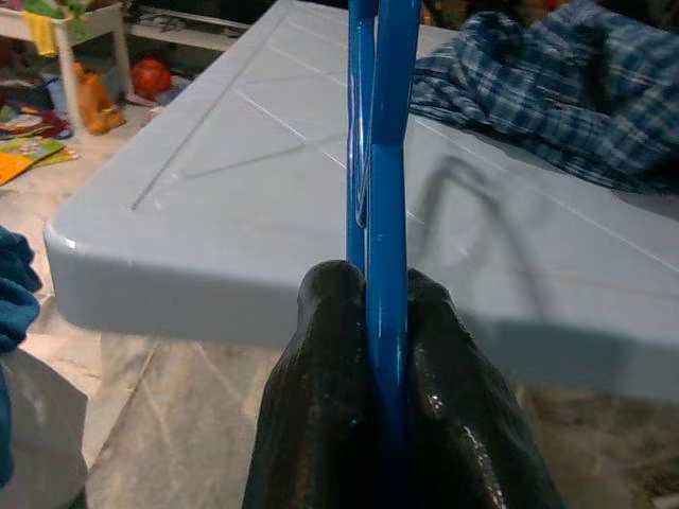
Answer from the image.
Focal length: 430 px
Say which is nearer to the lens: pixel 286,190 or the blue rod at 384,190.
The blue rod at 384,190.
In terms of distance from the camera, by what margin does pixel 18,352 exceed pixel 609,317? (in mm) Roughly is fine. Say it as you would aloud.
One hundred twenty millimetres.
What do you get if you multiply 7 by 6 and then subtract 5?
You get 37.
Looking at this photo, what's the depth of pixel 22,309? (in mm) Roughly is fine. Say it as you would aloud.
Three hundred thirty millimetres.
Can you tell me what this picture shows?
A dark two-fingered gripper holds a shiny blue object in front of a pale plastic table with a crumpled checked cloth on it, with colorful clutter on the floor behind.
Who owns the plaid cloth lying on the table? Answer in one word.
Unknown
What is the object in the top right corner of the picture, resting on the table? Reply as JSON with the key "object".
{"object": "plaid cloth"}
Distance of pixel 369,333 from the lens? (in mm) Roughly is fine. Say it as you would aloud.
Sixty-eight millimetres.
